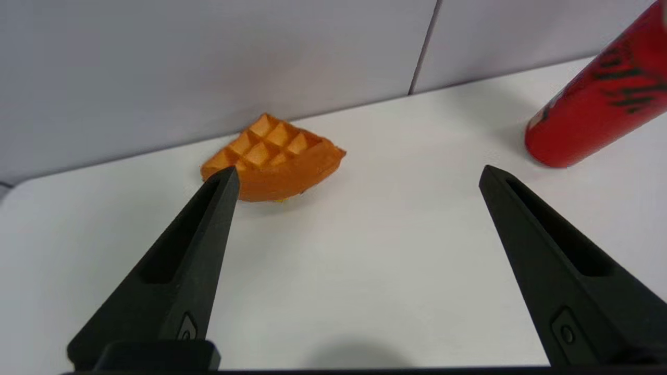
(1) how about the triangle bread seen at x=276, y=158, is it farther than 10cm from the camera
A) No
B) Yes
Solution: B)
(2) Work out how far the surface at x=626, y=46 is from the camera's viewpoint.
A) 20.9cm
B) 96.0cm
C) 44.7cm
Solution: A)
(3) Relative to the camera, is the surface at x=135, y=148 nearer than the surface at x=166, y=291?
A) No
B) Yes
Solution: A)
(4) the camera and the surface at x=595, y=291 less than 3.3cm apart?
A) No
B) Yes
Solution: A)
(5) Along the viewing direction, how far away is the surface at x=60, y=159?
A) 58.2cm
B) 30.4cm
Solution: B)
(6) How far are the triangle bread seen at x=276, y=158 and the surface at x=60, y=159 from each other?
A) 21.1cm
B) 31.7cm
Solution: A)
(7) Find the depth of the surface at x=446, y=227.
A) 29.8cm
B) 50.9cm
Solution: A)
